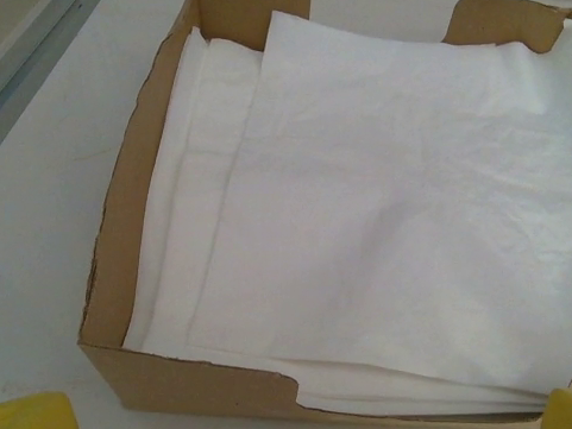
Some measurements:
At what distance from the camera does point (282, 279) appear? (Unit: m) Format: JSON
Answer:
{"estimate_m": 0.176}
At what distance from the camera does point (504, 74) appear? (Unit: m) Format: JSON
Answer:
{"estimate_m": 0.251}
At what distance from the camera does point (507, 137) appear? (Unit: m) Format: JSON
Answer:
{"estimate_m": 0.230}
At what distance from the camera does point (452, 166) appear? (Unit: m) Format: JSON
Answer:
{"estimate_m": 0.218}
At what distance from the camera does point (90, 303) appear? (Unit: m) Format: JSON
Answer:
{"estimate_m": 0.137}
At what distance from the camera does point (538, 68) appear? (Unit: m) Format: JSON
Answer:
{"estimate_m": 0.254}
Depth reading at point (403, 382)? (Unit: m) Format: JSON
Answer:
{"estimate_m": 0.152}
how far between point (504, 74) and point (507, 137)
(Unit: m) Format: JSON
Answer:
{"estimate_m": 0.043}
